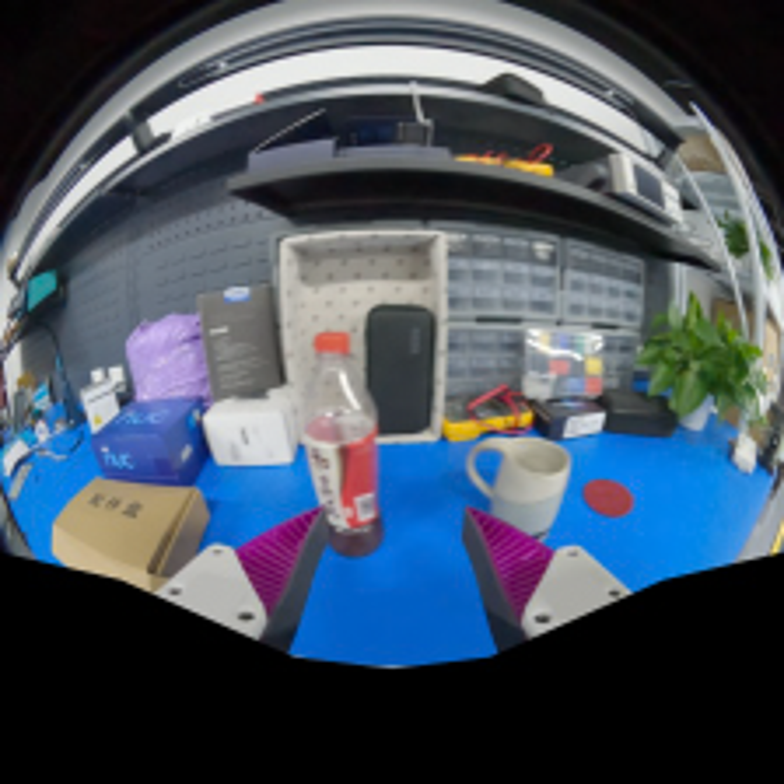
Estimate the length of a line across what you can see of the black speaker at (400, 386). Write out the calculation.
Actual span ≈ 20.8 cm
Opposite edges: (400, 306), (400, 432)
Span in pixels = 432 - 306 = 126 px
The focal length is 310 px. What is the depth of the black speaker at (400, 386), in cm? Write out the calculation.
Depth = focal length · actual span / span in pixels = 310 · 20.8 / 126 = 51.2 cm
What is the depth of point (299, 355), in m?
0.492
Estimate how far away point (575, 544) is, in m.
0.278
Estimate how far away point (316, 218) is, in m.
0.603
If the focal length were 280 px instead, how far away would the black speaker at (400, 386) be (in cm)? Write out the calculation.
Depth = focal length · actual span / span in pixels = 280 · 20.8 / 126 = 46.2 cm
